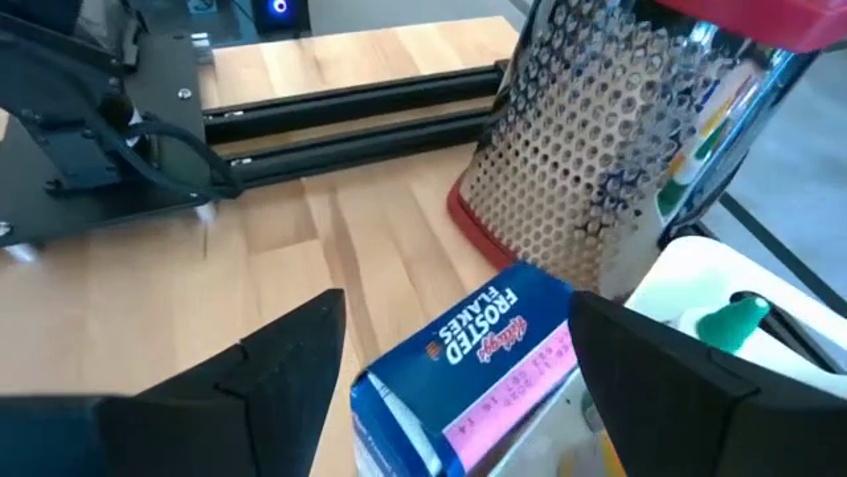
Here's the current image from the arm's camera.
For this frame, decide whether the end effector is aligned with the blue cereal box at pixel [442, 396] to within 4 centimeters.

Yes

